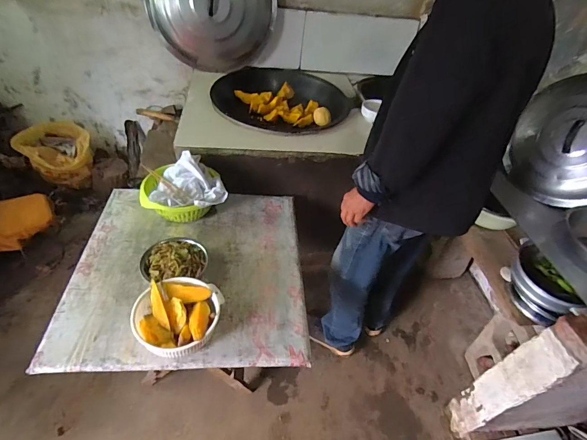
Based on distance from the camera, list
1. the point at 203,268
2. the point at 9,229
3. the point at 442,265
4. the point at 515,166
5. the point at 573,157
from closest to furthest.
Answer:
the point at 203,268 < the point at 573,157 < the point at 515,166 < the point at 9,229 < the point at 442,265

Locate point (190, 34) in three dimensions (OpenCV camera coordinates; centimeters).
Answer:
(-47.2, -85.1, 164.2)

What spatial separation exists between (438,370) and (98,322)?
1.289 meters

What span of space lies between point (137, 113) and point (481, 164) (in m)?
1.722

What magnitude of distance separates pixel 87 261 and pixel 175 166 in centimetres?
40.0

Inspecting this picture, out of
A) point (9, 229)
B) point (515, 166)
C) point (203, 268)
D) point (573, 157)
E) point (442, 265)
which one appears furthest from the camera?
point (442, 265)

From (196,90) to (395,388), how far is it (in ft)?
4.914

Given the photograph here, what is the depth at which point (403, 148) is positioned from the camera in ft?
2.848

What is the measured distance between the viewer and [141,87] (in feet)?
6.106

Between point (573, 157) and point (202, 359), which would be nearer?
point (202, 359)

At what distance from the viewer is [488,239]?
1365mm

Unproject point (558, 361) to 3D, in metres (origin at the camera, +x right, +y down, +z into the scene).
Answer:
(0.659, 0.353, 0.894)

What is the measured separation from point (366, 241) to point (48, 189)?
1.760m

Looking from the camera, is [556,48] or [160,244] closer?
[160,244]

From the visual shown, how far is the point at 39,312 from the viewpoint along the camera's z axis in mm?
1500

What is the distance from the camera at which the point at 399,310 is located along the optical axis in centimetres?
162.4

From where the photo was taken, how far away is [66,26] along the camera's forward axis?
1.613 meters

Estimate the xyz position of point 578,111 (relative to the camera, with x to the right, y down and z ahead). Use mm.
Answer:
(881, -335, 1111)

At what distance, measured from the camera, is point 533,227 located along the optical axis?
1275mm

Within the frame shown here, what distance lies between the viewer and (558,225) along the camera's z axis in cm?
105.4

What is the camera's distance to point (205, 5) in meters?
1.557

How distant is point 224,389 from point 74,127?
4.923 feet

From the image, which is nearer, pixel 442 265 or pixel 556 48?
pixel 556 48
